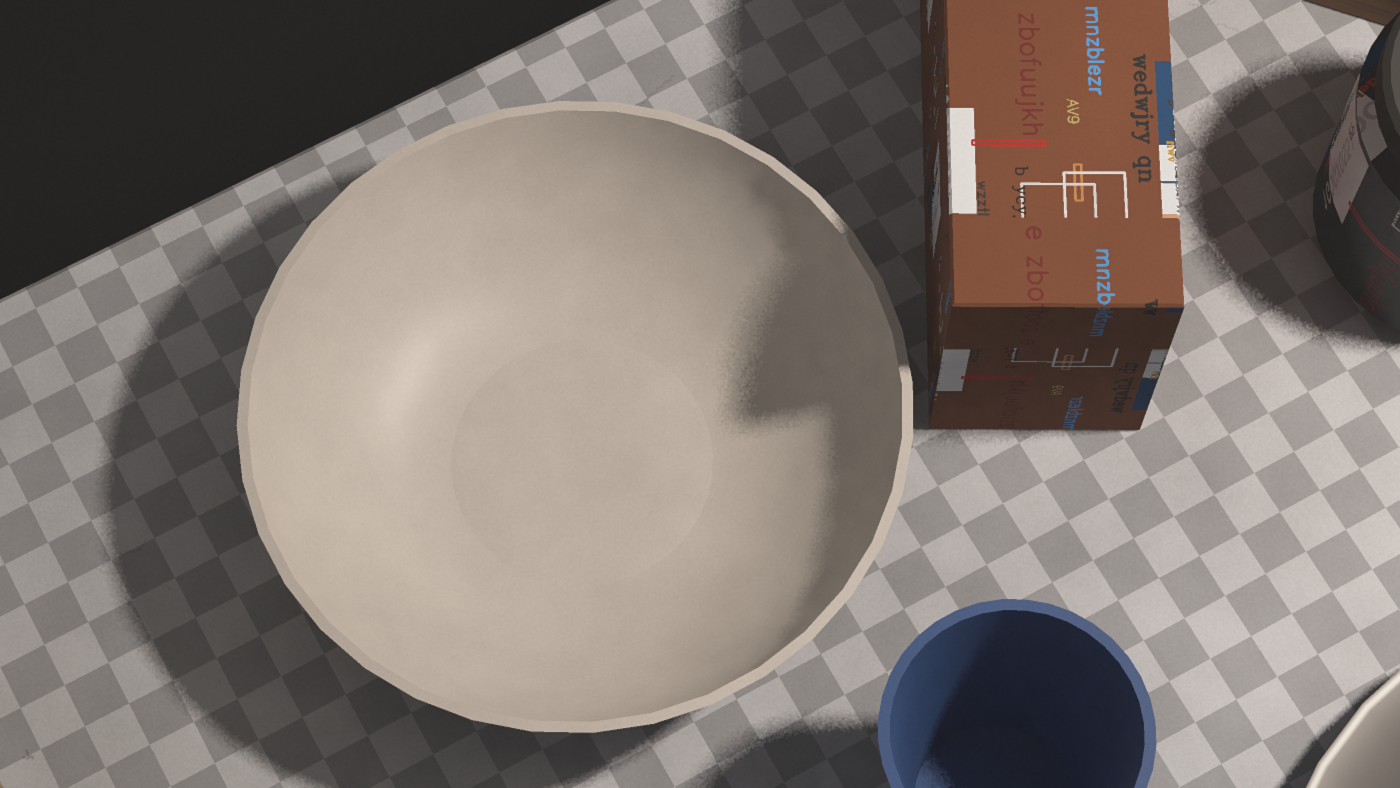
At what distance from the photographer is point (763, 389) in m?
0.906

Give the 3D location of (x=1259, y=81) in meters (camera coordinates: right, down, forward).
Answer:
(0.171, -0.096, 0.951)

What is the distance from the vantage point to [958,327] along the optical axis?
2.745 ft

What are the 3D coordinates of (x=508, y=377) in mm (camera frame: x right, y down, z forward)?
(-56, -5, 912)

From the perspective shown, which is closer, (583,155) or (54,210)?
(583,155)

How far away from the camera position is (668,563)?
891mm

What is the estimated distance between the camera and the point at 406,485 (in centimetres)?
89.9

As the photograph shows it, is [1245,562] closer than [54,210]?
Yes

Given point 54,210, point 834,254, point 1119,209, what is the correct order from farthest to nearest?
1. point 54,210
2. point 834,254
3. point 1119,209

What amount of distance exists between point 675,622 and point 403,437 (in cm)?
9.8

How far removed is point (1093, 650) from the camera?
31.89 inches

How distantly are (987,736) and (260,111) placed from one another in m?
1.174

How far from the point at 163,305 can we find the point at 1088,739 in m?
0.303

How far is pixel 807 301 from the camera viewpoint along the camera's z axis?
35.35 inches

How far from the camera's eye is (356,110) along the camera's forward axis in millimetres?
1957

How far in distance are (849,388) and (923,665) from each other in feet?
0.341

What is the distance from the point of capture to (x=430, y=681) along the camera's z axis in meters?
0.847
